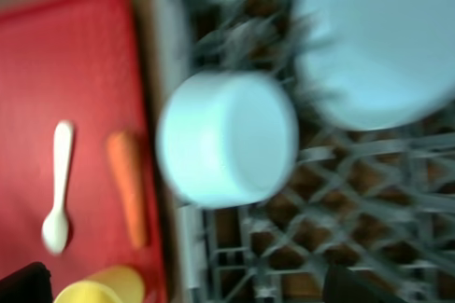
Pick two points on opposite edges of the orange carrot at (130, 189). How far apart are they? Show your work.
Real span: about 12.8 cm
Opposite edges: (119, 131), (142, 246)
Span in the image = sqrt((142 - 119)^2 + (246 - 131)^2) = 117 px
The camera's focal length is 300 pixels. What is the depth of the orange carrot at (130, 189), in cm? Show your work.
Distance from the camera = focal length * real span / span in the image = 300 * 12.8 / 117 = 32.8 cm
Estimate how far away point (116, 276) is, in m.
0.313
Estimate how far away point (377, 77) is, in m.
0.215
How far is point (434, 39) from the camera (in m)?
0.168
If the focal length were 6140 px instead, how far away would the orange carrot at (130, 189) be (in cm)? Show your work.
Distance from the camera = focal length * real span / span in the image = 6140 * 12.8 / 117 = 671.7 cm
